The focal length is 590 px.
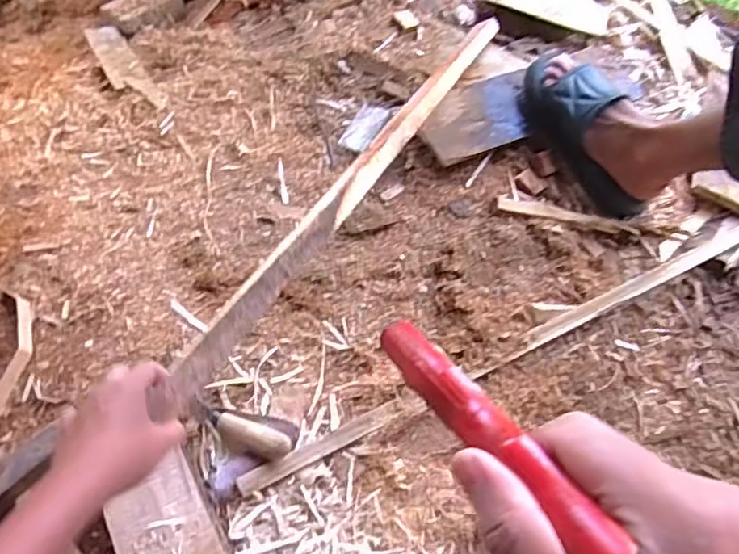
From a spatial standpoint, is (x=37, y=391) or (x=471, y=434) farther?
(x=37, y=391)

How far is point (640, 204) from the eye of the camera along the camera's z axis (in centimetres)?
90.2

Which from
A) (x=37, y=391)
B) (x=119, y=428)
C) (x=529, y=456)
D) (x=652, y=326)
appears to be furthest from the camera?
(x=652, y=326)

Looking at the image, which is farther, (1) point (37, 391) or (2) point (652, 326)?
(2) point (652, 326)

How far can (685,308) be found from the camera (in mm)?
821

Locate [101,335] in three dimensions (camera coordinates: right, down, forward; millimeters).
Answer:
(-336, 73, 729)

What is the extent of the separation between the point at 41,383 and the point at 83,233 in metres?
0.21

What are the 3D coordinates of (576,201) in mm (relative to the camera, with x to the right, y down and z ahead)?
(305, -113, 892)

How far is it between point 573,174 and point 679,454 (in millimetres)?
400

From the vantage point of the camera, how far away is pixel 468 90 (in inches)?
36.02

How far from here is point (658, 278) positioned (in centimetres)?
83.2

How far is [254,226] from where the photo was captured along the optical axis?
82.2 centimetres

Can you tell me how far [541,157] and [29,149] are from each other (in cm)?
74.3

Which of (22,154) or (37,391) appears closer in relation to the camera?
(37,391)

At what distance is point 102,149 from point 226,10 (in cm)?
36.9

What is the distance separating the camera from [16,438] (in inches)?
26.25

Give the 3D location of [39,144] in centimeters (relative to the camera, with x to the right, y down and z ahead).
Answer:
(-47.7, -19.1, 83.1)

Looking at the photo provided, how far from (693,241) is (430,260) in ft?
1.28

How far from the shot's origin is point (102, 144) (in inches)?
33.52

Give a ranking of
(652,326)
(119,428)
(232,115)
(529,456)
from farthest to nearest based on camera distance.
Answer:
(232,115)
(652,326)
(119,428)
(529,456)

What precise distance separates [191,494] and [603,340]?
0.53 metres

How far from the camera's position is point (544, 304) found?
78.3 centimetres

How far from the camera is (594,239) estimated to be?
0.86 metres
